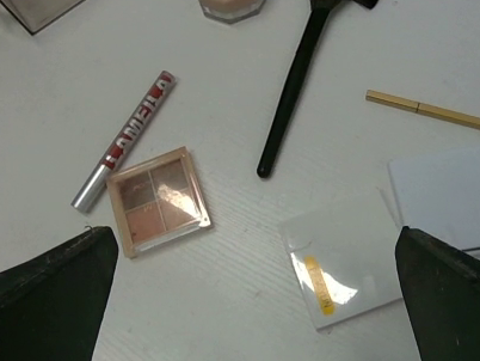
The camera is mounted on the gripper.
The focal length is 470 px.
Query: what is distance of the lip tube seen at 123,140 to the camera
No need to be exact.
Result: ~37 centimeters
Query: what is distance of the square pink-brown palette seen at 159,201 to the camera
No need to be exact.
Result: ~35 centimeters
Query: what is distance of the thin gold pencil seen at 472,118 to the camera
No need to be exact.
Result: ~34 centimeters
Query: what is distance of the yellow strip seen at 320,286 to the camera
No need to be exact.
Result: ~31 centimeters
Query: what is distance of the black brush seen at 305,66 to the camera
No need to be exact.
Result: ~37 centimeters
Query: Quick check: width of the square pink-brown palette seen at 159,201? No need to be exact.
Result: ~7 centimeters
